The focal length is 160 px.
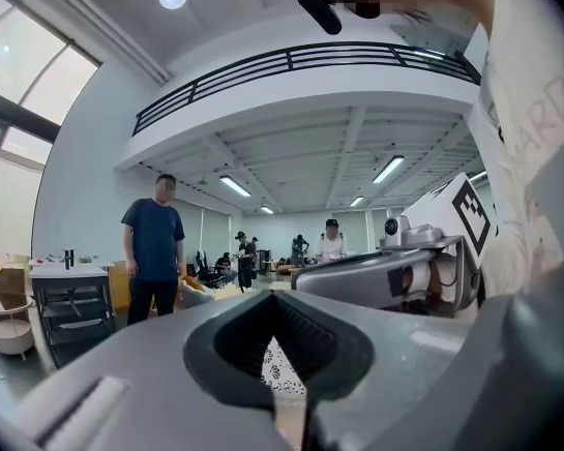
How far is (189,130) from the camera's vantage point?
1338 millimetres

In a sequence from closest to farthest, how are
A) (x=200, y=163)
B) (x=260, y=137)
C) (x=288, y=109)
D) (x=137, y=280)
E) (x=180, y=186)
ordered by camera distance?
1. (x=137, y=280)
2. (x=288, y=109)
3. (x=260, y=137)
4. (x=200, y=163)
5. (x=180, y=186)

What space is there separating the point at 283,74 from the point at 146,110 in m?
2.439

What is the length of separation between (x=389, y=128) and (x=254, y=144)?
191.8 centimetres

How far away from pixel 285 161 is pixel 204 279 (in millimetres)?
3213

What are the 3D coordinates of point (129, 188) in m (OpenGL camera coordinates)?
(-2.544, 0.578, -1.883)

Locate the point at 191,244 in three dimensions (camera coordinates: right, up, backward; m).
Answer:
(-2.221, -0.505, -3.501)

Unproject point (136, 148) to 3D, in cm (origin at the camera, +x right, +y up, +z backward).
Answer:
(-204.0, 105.9, -149.6)

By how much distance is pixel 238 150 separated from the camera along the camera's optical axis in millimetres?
2148

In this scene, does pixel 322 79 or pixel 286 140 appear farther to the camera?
pixel 286 140

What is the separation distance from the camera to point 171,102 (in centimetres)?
159.5

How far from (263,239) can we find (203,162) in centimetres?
309.4

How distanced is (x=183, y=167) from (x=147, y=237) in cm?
193.2

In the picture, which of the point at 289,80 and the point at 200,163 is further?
the point at 200,163

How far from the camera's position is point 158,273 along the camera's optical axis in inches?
42.64

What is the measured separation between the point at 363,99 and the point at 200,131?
1697mm

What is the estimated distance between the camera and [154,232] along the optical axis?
1.077 m

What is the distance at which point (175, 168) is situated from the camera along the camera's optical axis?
238.6 centimetres

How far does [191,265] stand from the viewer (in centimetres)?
338.9

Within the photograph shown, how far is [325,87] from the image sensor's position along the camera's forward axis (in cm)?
107.9

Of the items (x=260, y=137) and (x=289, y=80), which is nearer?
(x=289, y=80)

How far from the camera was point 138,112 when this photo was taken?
5.517ft

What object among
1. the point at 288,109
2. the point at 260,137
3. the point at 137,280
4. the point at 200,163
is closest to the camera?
the point at 137,280
